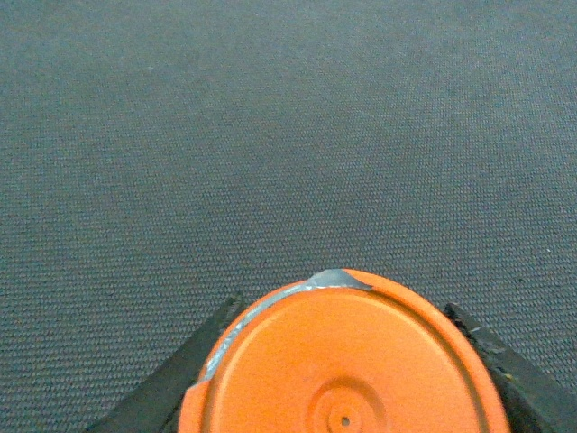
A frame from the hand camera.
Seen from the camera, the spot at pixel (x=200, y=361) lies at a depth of 0.070 m.
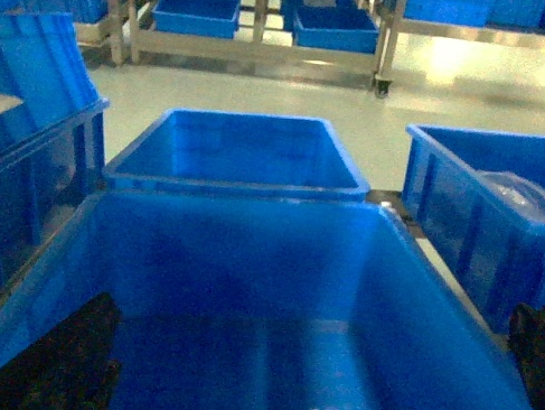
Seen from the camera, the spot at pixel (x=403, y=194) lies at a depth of 0.942 m.
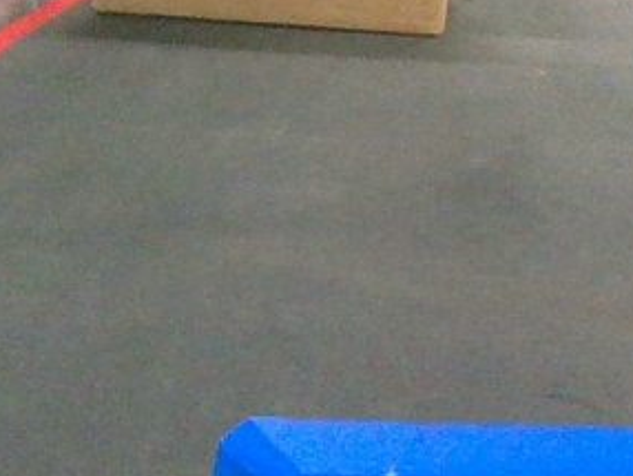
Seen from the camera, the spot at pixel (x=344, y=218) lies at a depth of 0.685 m.
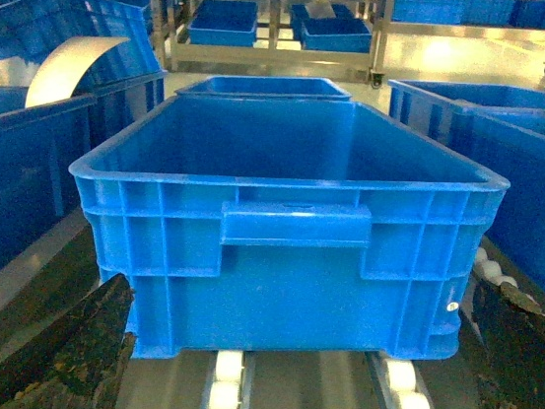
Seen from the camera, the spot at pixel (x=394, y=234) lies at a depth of 0.292 m.
